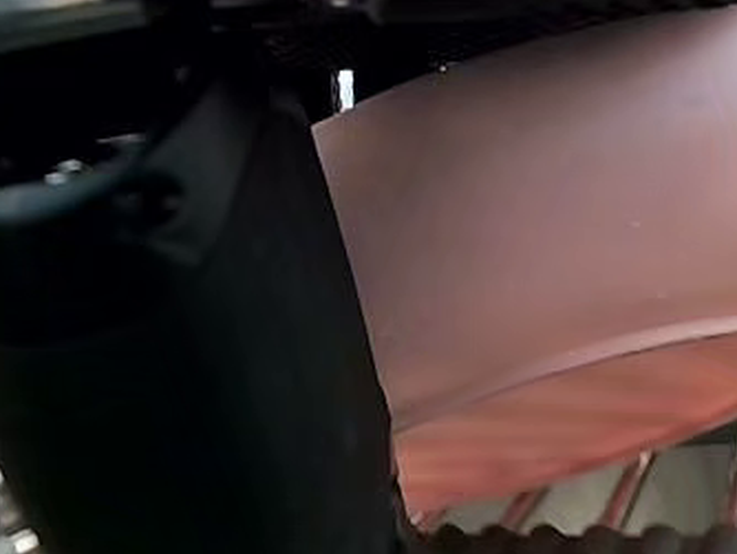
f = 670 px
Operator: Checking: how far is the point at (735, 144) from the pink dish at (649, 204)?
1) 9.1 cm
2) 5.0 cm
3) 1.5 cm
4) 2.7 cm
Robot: 3) 1.5 cm
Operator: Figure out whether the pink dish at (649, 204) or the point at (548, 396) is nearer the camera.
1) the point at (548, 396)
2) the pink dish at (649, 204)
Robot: 2) the pink dish at (649, 204)
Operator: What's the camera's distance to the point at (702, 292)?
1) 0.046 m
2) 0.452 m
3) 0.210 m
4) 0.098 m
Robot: 4) 0.098 m
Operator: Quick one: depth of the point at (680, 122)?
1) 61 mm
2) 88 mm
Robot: 2) 88 mm
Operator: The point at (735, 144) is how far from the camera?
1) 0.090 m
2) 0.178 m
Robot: 1) 0.090 m
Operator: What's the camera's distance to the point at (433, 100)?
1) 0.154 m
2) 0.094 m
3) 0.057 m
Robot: 2) 0.094 m
